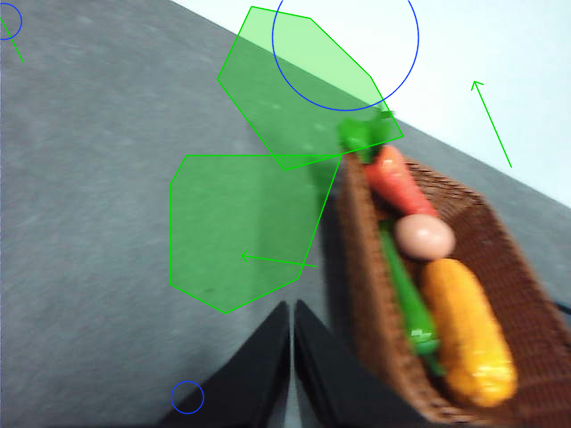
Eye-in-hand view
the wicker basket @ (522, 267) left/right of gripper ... right
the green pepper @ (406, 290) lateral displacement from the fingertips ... right 8 cm
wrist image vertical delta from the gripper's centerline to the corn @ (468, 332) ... down 10 cm
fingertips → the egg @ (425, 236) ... 28 cm
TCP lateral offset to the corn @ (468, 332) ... right 12 cm
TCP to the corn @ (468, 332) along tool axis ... 13 cm
